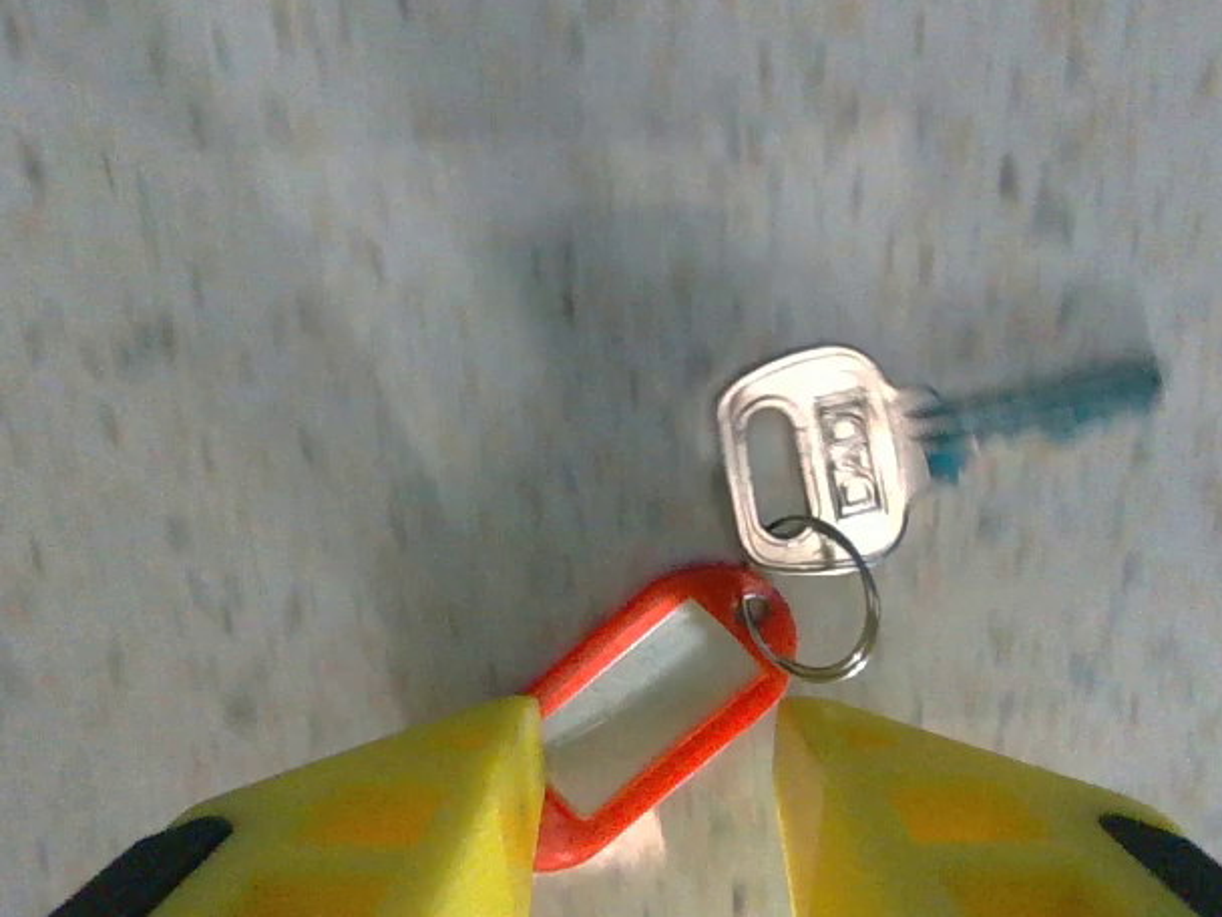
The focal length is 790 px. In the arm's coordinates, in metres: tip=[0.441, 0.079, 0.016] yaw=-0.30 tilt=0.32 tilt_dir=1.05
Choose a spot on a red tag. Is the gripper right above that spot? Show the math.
Red tag: pixel (664, 686)
Spot straight below the gripper: (655, 718)
Gap right in the picture ≈ 0.001 m
Gap up in the picture ≈ 0.004 m
Picture right, in the arm's axes = (cos(yaw), sin(yaw)) = (cos(-0.30), sin(-0.30)) = (0.955, -0.296)
Picture up, in the arm's axes = (-sin(yaw), cos(yaw)) = (0.296, 0.955)
Move = gap right * picture right + gap up * picture up = 0.001 * (0.955, -0.296) + 0.004 * (0.296, 0.955) = (0.002, 0.004) m
New position = tip + move = (0.441, 0.079) + (0.002, 0.004) = (0.443, 0.083) m
Distance to move = sqrt(0.002^2 + 0.004^2) = 0.004 m
Lined up (within 0.02 m)? 0.004 < 0.02, so yes
